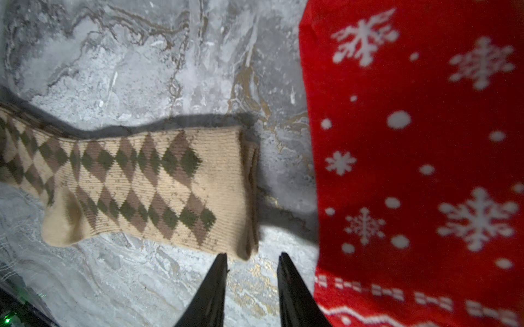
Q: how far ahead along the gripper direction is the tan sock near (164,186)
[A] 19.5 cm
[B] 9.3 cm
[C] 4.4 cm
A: C
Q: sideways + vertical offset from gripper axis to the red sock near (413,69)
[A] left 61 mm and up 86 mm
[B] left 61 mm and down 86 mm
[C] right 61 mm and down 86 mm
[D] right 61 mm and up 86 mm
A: D
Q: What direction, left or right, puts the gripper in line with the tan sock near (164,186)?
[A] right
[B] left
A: B
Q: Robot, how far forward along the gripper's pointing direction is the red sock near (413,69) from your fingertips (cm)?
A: 1.7 cm
